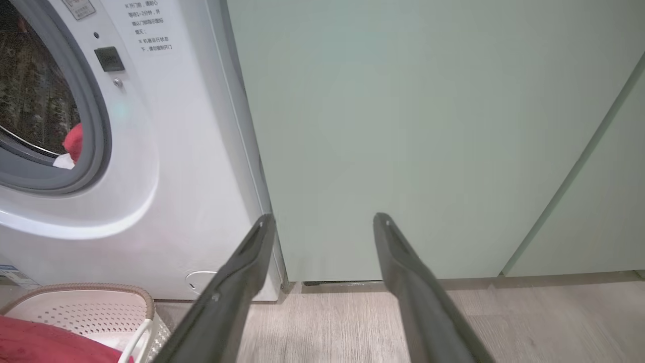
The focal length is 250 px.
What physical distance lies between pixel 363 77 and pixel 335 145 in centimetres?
8.1

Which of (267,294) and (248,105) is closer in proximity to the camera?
(248,105)

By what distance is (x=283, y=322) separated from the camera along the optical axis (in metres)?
0.53

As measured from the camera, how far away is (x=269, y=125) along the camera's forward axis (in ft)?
0.93

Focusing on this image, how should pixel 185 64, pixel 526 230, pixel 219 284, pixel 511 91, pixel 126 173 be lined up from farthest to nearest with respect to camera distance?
pixel 526 230 > pixel 126 173 > pixel 511 91 > pixel 185 64 > pixel 219 284

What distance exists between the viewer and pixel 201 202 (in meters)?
0.34

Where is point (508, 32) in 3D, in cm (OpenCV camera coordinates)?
(17.6, -16.2, 22.2)

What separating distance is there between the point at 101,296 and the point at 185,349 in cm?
55.7

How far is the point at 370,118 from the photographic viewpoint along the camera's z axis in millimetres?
278

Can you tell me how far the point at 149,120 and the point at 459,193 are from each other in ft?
1.34

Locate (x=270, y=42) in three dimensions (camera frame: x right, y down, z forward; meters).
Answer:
(-0.049, -0.153, 0.230)

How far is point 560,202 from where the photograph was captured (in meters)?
0.36

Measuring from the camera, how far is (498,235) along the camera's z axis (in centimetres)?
40.9

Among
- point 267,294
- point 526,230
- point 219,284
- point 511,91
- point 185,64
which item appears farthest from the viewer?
point 267,294

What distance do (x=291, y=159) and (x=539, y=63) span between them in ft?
0.94

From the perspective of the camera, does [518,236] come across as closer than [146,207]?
No

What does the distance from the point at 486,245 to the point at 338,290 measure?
0.32 metres

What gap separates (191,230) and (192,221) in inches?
0.89

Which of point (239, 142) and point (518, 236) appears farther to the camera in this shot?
point (518, 236)

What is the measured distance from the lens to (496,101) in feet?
0.87

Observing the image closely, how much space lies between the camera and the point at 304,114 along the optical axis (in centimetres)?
27.5

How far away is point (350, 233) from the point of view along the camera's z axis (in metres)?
0.40

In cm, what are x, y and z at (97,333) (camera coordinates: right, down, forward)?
(-48.0, 27.5, 50.0)
